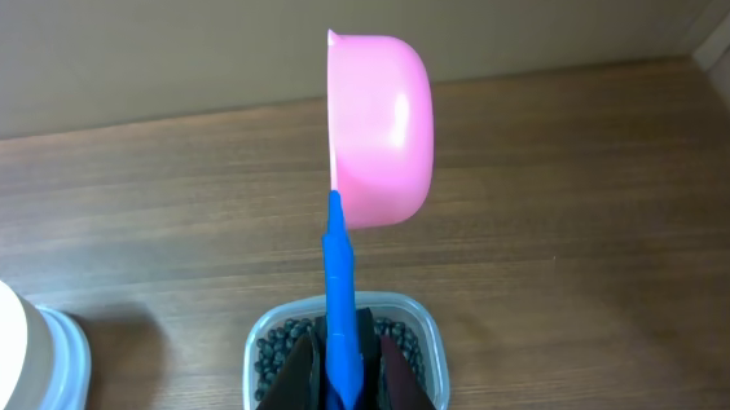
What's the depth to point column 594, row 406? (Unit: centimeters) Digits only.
37.7
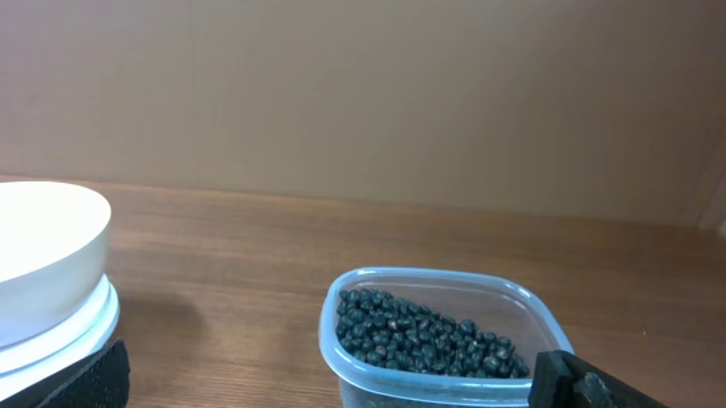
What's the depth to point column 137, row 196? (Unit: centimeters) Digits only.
58.4
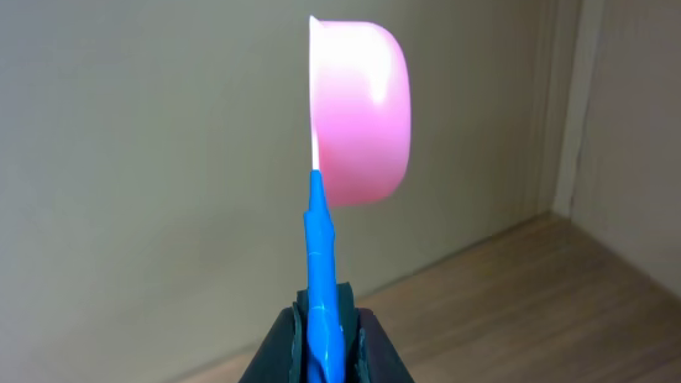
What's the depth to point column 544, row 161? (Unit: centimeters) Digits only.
62.5
